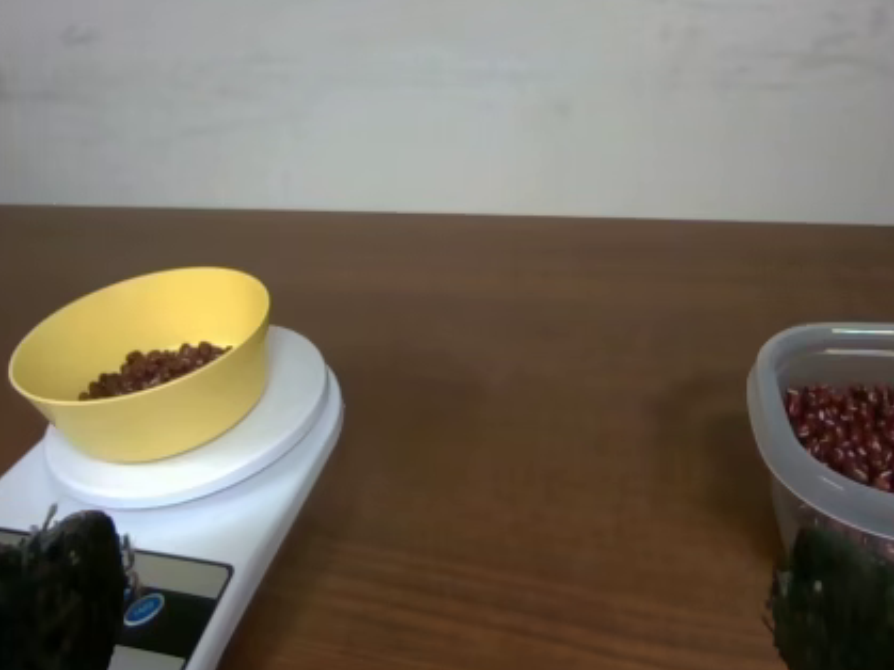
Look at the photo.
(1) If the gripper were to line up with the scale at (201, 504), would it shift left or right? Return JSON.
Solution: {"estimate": "left"}
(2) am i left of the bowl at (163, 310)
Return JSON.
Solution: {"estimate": false}
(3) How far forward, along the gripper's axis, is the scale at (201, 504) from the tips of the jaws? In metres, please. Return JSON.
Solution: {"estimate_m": 0.171}
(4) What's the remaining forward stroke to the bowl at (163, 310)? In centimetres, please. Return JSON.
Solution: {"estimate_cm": 27.5}
